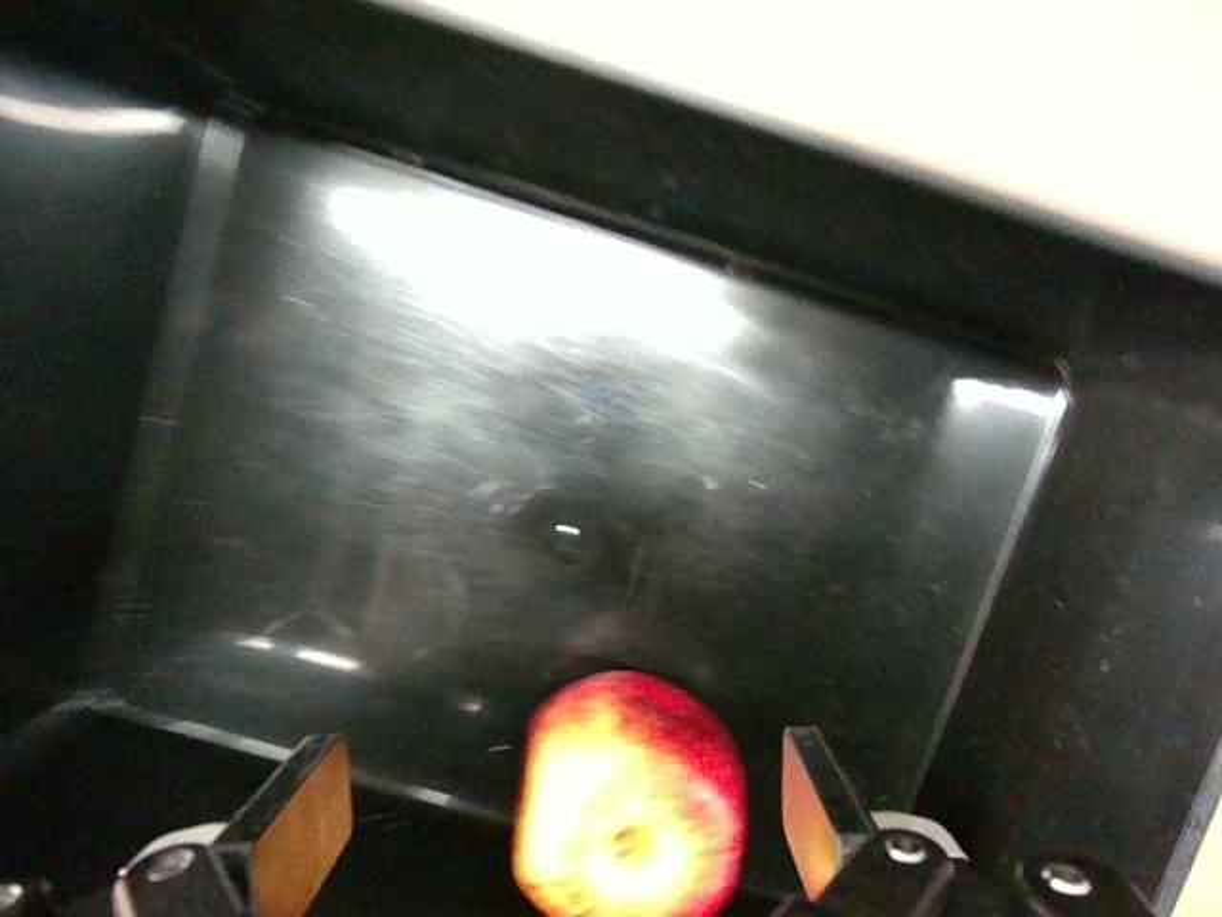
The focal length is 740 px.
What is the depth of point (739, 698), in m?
0.27
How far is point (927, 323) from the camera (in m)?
0.25
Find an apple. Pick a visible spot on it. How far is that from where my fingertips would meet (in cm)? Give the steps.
Where the fingertips would meet: at (570, 746), depth ≈ 16.4 cm
Apple: at (631, 793), depth ≈ 20.7 cm
Forward = object depth − fingertip depth = 20.7 − 16.4 = 4.3 cm
Right of the fingertips ≈ 1.4 cm
Down from the fingertips ≈ 2.9 cm
Straight-line distance = √(forward² + right² + down²) = √(4.3² + 1.4² + 2.9²) = 5.4 cm
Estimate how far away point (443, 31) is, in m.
0.15
